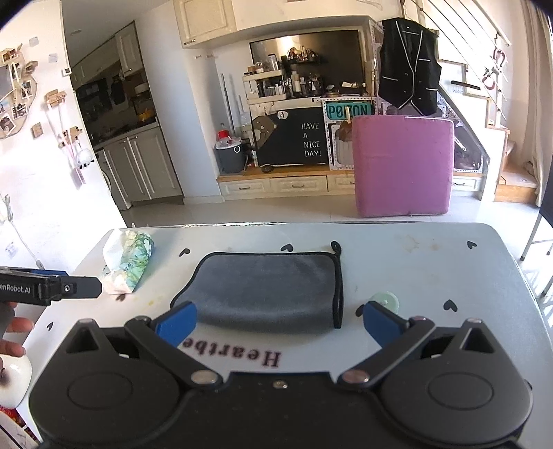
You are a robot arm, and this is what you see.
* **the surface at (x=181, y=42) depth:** 148.8 centimetres.
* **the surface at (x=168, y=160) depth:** 229.0 centimetres.
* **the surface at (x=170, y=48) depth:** 152.7 centimetres.
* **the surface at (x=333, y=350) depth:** 35.9 centimetres.
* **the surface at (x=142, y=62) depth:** 162.6 centimetres.
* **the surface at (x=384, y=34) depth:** 123.7 centimetres.
